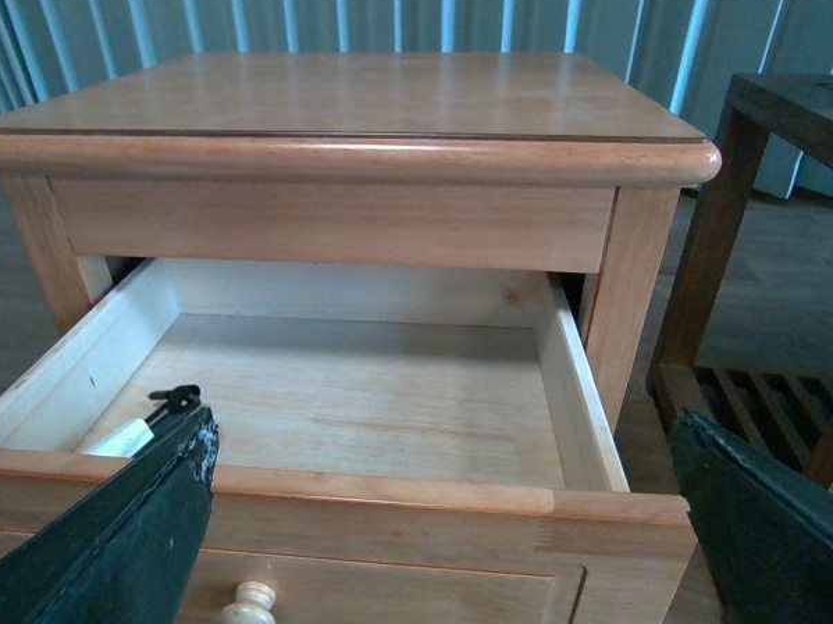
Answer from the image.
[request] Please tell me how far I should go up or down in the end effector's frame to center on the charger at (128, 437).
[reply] Move the gripper 6.9 inches down.
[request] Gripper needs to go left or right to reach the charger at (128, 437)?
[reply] I'd say left.
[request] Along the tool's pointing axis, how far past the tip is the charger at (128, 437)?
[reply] Looks like 6.9 inches.
